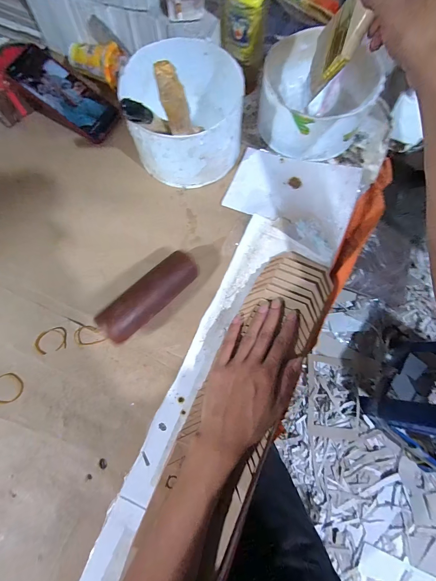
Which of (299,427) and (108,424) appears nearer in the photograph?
(108,424)

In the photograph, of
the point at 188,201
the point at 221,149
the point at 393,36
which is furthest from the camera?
the point at 188,201

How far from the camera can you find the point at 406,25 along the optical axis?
0.808 ft

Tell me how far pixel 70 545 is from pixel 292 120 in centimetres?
62.2

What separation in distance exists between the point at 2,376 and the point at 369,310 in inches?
47.99

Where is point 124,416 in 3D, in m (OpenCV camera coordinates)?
(-0.120, 0.161, 0.347)

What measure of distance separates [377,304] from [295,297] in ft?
3.100

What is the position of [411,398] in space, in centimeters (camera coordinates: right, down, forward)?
(74.3, 41.5, 104.1)

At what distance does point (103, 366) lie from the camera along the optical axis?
360 mm

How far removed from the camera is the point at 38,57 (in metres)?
0.438

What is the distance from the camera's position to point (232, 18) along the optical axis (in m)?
0.405

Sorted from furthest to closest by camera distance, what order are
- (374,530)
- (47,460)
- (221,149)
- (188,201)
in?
(374,530) > (188,201) > (221,149) > (47,460)

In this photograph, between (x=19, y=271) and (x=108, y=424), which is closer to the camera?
(x=108, y=424)

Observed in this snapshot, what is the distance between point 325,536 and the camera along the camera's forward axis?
0.905m

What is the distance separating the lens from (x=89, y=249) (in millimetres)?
415

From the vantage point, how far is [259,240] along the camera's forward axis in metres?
0.415

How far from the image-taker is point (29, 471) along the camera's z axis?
32.7 cm

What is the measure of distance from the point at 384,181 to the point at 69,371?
60.4 centimetres

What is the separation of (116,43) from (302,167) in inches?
14.40

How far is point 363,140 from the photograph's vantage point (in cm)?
47.5

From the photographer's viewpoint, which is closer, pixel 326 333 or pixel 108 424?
pixel 108 424

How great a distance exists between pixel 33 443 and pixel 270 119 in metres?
0.563

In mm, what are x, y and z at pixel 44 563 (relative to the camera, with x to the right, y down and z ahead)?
(-194, 306, 304)
